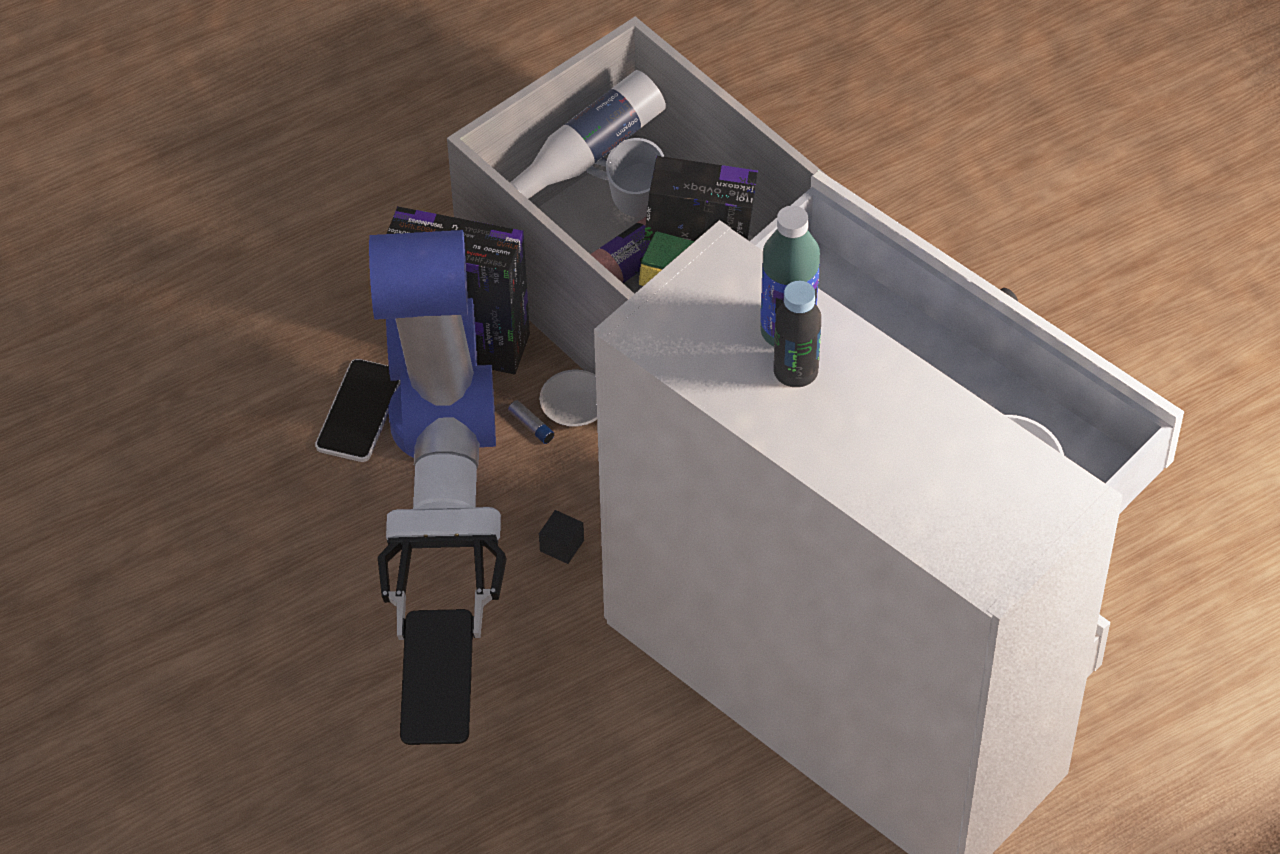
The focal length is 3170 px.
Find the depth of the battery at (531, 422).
around 12.5 ft
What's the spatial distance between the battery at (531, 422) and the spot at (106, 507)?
around 1.7 ft
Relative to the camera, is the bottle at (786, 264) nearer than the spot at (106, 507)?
yes
